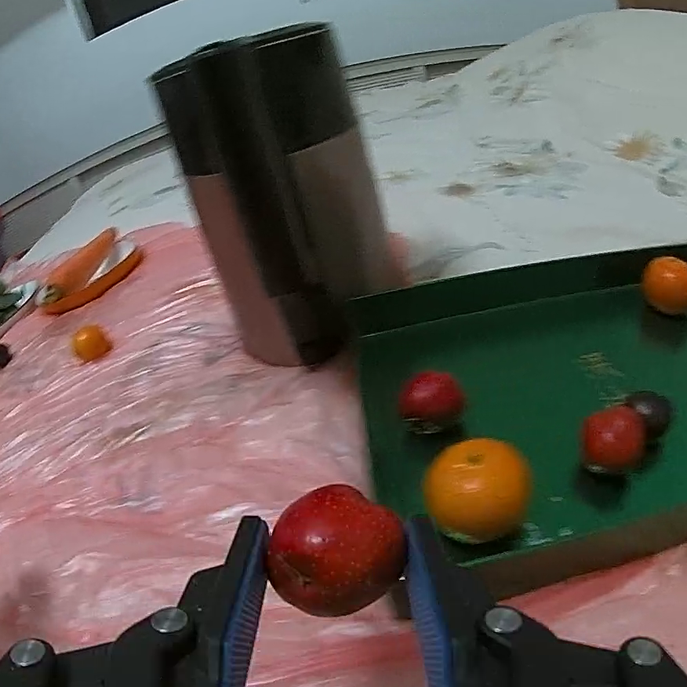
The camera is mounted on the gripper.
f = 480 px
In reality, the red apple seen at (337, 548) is 3.1 centimetres wide.
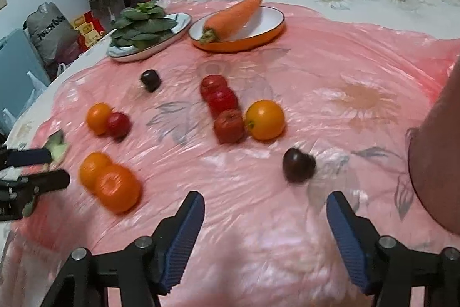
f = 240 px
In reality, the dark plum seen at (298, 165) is 2.8 centimetres wide.
